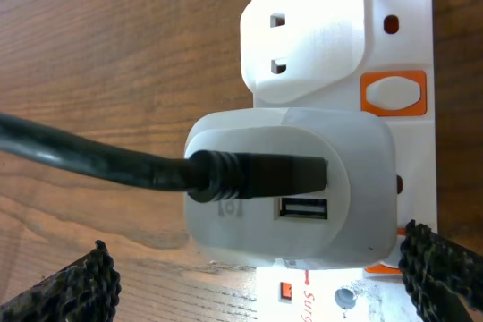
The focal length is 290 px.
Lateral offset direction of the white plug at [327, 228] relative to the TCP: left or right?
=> Right
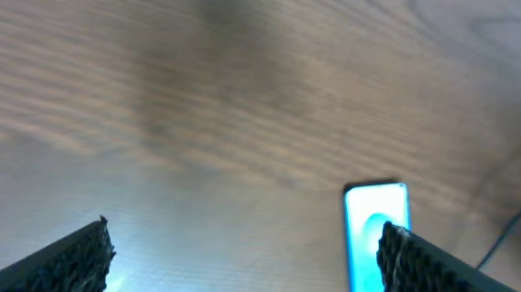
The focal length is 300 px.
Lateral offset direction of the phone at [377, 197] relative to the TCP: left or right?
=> Right
